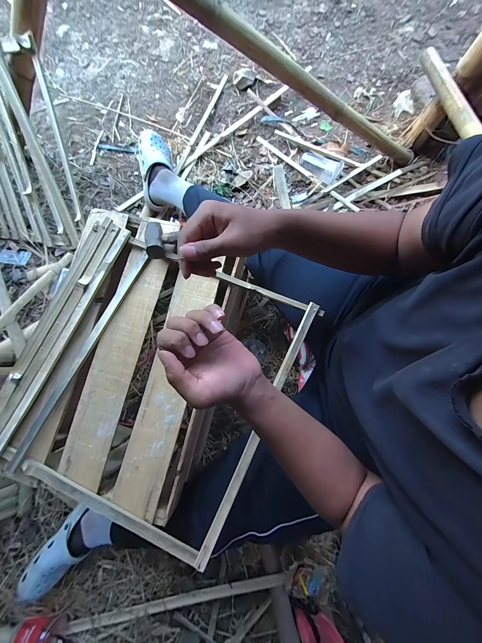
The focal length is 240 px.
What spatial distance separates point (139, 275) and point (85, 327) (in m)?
0.157

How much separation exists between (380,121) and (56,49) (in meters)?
1.390

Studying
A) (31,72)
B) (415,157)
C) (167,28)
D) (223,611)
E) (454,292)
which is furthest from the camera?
(167,28)

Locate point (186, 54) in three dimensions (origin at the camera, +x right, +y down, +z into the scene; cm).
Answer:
(-23.2, -112.4, 101.9)

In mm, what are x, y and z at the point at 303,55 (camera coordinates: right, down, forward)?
(260, -1103, 1005)

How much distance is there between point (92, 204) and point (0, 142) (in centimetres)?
26.4

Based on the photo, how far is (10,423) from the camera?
0.478 meters

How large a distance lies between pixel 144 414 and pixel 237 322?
17.62 inches

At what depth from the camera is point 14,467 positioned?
46.6 cm

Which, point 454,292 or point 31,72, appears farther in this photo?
point 31,72

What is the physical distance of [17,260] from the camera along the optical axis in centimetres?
86.9

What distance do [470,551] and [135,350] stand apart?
0.519 meters

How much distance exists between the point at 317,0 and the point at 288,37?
0.672ft

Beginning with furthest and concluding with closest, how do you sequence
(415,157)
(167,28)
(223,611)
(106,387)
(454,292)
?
(167,28) → (415,157) → (223,611) → (106,387) → (454,292)

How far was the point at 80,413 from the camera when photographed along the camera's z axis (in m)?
0.487

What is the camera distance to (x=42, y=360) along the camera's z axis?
1.599 ft

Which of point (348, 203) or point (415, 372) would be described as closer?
point (415, 372)

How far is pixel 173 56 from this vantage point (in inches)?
39.71

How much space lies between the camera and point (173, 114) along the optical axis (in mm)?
984

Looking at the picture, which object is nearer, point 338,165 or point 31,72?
point 31,72

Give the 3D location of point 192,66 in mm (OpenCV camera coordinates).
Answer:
(-201, -1057, 1003)

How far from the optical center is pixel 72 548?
0.654 metres

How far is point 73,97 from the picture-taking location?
0.985 metres
